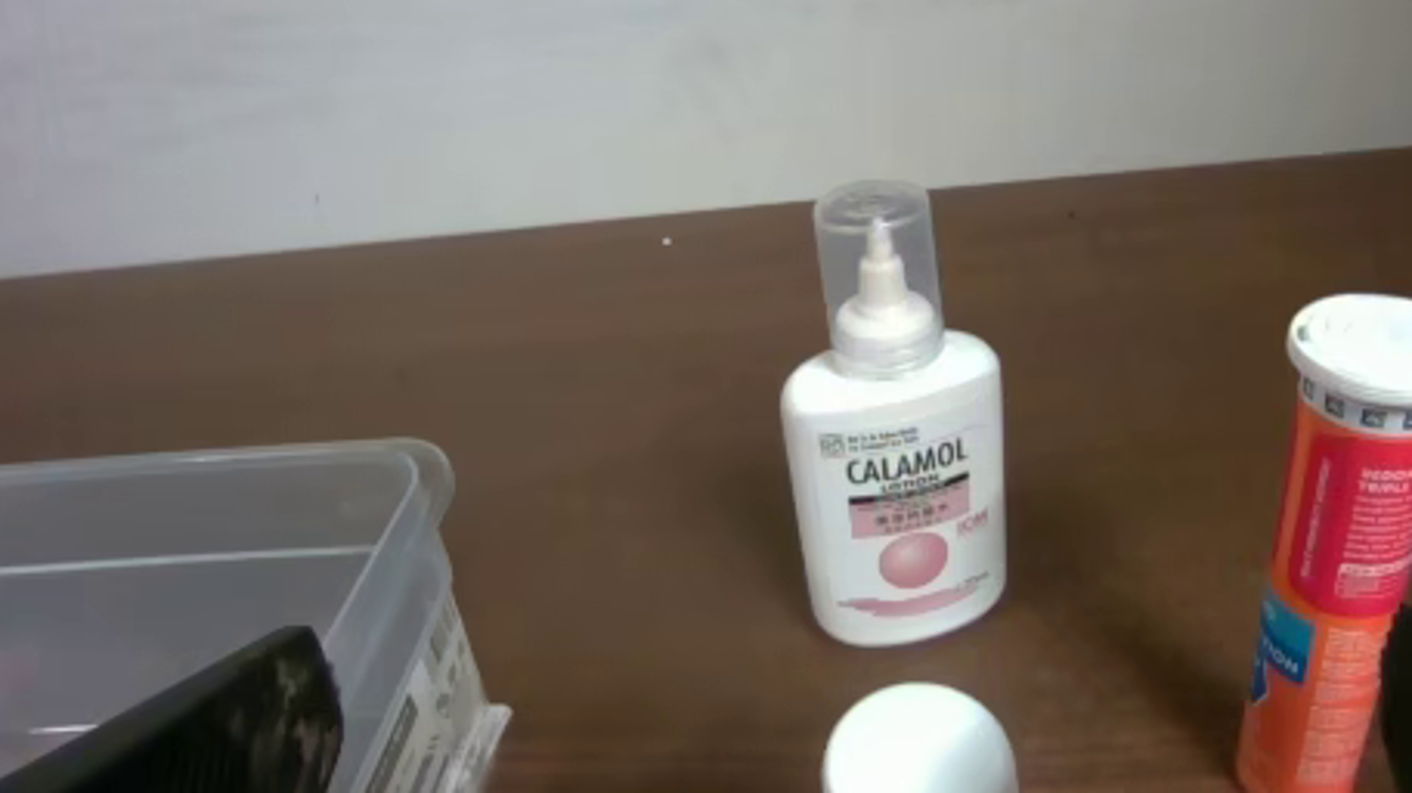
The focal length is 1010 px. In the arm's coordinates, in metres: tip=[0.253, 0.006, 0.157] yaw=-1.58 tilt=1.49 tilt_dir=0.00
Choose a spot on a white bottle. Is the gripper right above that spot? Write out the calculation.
White bottle: at (893, 404)
Spot straight below the gripper: below the image
Error right in the image ≈ 0.011 m
Error up in the image ≈ 0.158 m
Image right, in the arm's axes = (cos(yaw), sin(yaw)) = (cos(-1.58), sin(-1.58)) = (-0.009, -1.000)
Image up, in the arm's axes = (-sin(yaw), cos(yaw)) = (1.000, -0.009)
Move = error right · image right + error up · image up = 0.011 · (-0.009, -1.000) + 0.158 · (1.000, -0.009) = (0.158, -0.012) m
Target = tip + move = (0.253, 0.006) + (0.158, -0.012) = (0.411, -0.006) m
Length of the move = √(0.158² + (-0.012)²) = 0.158 m
Lined up (within 0.02 m)? 0.158 ≥ 0.02, so no
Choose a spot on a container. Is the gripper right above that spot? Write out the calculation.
Container: at (1388, 357)
Spot straight below the gripper: below the image
Error right in the image ≈ 0.104 m
Error up in the image ≈ 0.097 m
Image right, in the arm's axes = (cos(yaw), sin(yaw)) = (cos(-1.58), sin(-1.58)) = (-0.009, -1.000)
Image up, in the arm's axes = (-sin(yaw), cos(yaw)) = (1.000, -0.009)
Move = error right · image right + error up · image up = 0.104 · (-0.009, -1.000) + 0.097 · (1.000, -0.009) = (0.096, -0.105) m
Target = tip + move = (0.253, 0.006) + (0.096, -0.105) = (0.349, -0.099) m
Length of the move = √(0.096² + (-0.105)²) = 0.142 m
Lined up (within 0.02 m)? 0.142 ≥ 0.02, so no
